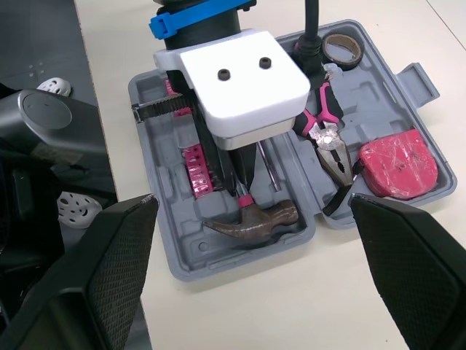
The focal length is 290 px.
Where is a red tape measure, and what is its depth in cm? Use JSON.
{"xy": [400, 161], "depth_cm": 23.8}
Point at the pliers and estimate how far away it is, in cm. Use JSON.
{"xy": [325, 138], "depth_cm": 25.2}
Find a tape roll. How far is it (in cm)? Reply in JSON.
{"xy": [343, 49], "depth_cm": 29.1}
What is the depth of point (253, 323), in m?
0.215
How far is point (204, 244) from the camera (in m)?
0.229
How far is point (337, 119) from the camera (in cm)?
25.5
